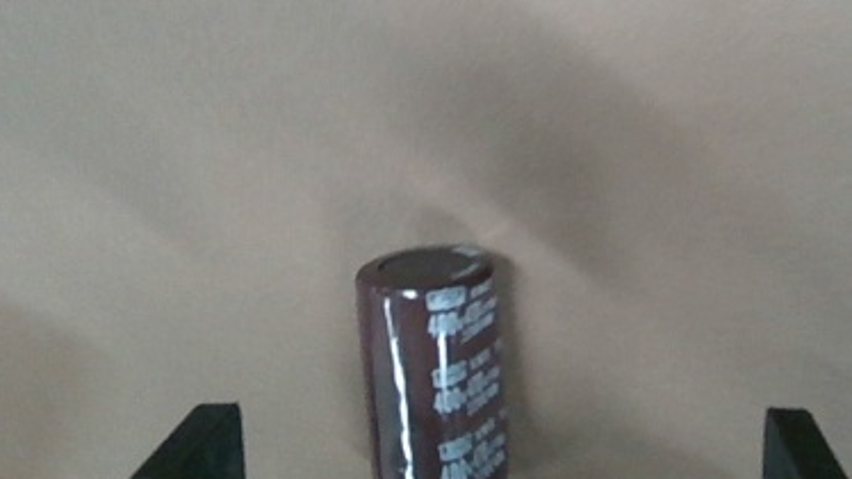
Distance of the dark brown capacitor at pixel (x=433, y=398) from the lens?
(A) 0.386 meters
(B) 0.182 meters
(B) 0.182 meters
How much should the hand move up or down, in its own frame, to line up with the dark brown capacitor at pixel (x=433, y=398)?
up: 0.004 meters
How far apart sideways are the gripper tips and the dark brown capacitor at pixel (x=433, y=398), and in what direction?
left: 0.015 meters
